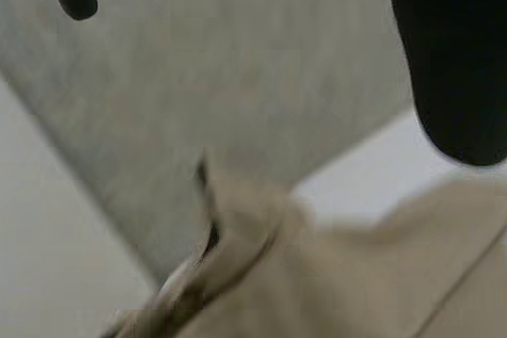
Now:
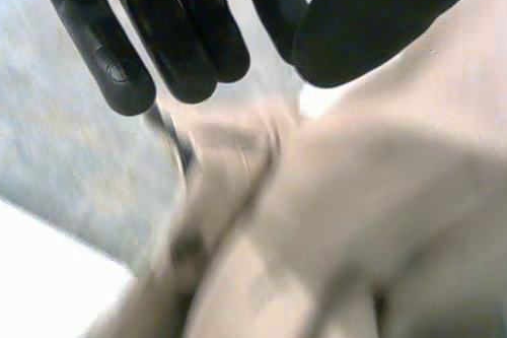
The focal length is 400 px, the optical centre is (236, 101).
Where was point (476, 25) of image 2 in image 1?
[434, 241]
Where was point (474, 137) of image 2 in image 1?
[390, 320]
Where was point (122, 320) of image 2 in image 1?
[138, 323]
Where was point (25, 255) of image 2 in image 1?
[61, 210]
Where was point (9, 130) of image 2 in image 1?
[84, 108]
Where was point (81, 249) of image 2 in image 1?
[98, 219]
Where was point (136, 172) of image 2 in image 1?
[161, 178]
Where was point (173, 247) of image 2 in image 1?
[183, 290]
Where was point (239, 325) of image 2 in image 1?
out of view
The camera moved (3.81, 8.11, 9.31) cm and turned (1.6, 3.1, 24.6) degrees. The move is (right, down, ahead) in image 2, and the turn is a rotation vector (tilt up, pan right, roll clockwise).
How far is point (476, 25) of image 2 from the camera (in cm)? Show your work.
Match in image 1: (434, 241)
Lens distortion: small
Corrected for the turn = (434, 241) rotated by (-1.6, -3.1, -24.6) degrees = (451, 160)
Disparity in y = 160 - 25 = 135 px
Pixels from centre = 160 - 101 = 59 px
Depth = (focal length · move down - pixels from centre · move ahead) / disparity = (400 · 8.11 - 59 · 9.31) / 135 = (3244 - 549.29) / 135 = 2694.71 / 135 = 20.0 cm
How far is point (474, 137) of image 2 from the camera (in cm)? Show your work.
Match in image 1: (390, 320)
Lens distortion: small
Corrected for the turn = (390, 320) rotated by (-1.6, -3.1, -24.6) degrees = (446, 250)
Disparity in y = 250 - 137 = 113 px
Pixels from centre = 250 - 101 = 149 px
Depth = (focal length · move down - pixels from centre · move ahead) / disparity = (400 · 8.11 - 149 · 9.31) / 113 = (3244 - 1387.19) / 113 = 1856.81 / 113 = 16.4 cm
